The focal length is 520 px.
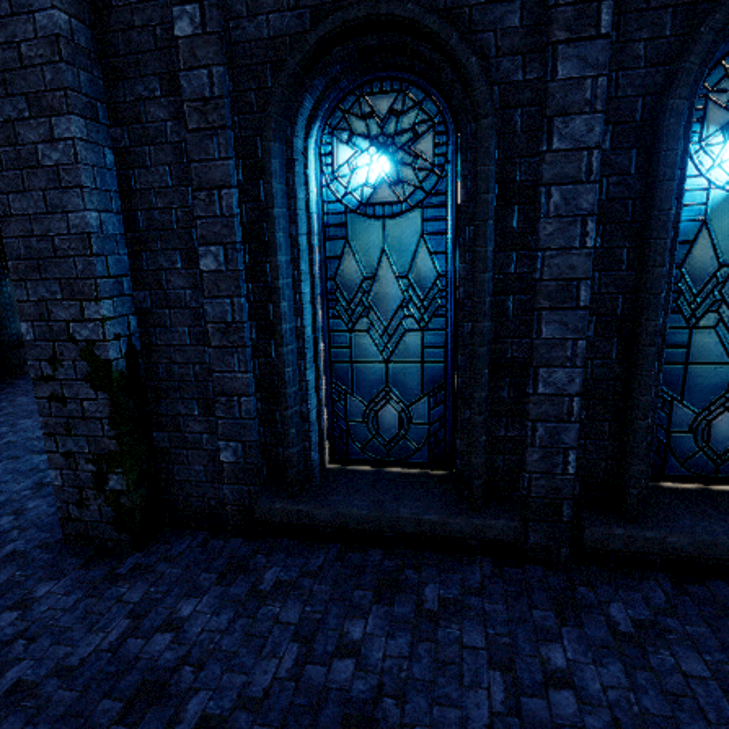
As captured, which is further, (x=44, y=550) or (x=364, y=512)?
(x=44, y=550)

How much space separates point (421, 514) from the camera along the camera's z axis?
4.73 metres

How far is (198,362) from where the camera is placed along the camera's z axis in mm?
5190

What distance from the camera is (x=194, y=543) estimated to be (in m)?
5.37

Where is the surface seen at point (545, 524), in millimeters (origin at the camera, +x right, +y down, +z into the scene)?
(1652, 1486, 4862)

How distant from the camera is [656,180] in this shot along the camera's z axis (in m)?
4.03

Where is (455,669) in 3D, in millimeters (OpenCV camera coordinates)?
(652, 2213, 3718)

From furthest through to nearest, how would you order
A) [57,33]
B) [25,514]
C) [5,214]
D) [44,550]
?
1. [25,514]
2. [44,550]
3. [5,214]
4. [57,33]

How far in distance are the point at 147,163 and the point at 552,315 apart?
12.7ft

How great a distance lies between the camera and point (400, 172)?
4.86m

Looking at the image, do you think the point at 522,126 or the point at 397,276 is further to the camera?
the point at 397,276

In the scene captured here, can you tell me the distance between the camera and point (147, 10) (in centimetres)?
455

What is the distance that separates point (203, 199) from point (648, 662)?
16.9ft

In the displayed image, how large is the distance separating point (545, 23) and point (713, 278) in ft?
8.06

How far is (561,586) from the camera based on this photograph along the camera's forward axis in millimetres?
4655

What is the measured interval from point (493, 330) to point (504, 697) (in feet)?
9.15

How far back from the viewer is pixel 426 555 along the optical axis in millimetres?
5140

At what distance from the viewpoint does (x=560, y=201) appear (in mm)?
4276

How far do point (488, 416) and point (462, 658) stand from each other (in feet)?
6.56

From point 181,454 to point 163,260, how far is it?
6.66ft

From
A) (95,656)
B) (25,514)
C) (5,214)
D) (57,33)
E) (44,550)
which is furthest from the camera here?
(25,514)

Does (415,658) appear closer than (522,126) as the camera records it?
Yes

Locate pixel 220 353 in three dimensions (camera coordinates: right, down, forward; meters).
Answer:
(-1.42, -0.10, 5.05)
